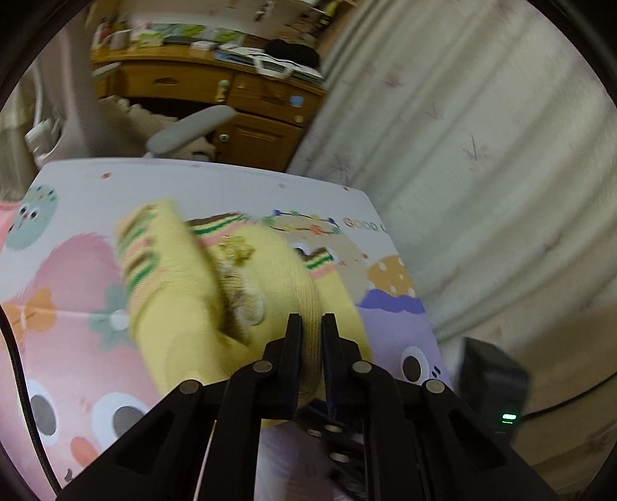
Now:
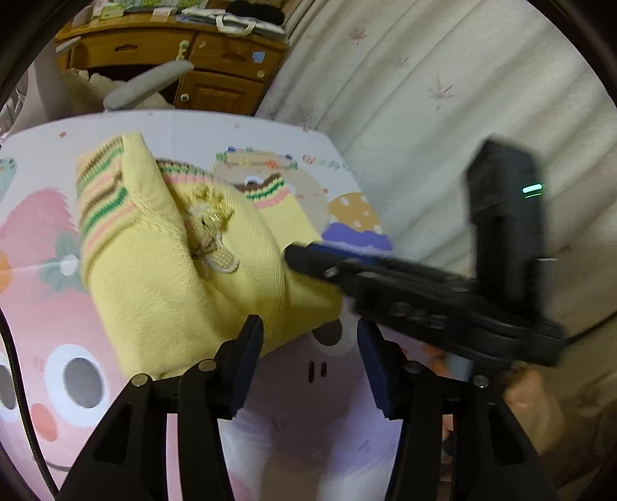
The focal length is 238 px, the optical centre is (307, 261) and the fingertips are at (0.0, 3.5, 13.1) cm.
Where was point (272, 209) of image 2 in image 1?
[316, 282]
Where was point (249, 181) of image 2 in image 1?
[294, 247]
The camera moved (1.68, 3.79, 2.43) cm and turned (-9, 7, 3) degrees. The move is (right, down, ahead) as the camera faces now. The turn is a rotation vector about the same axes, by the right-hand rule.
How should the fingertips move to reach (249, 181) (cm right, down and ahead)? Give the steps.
In image 1: (294, 247)
Lens distortion: too large to triangulate
Depth ~ 29.1 cm
Right of the camera ~ -7.5 cm
Down from the camera ~ -10.4 cm
From the fingertips = (right, down, depth) - fingertips = (-7.5, -10.4, 29.1) - (0.0, 3.5, 13.1) = (-7.5, -13.9, 16.0) cm
Would the fingertips close on that exact spot? no
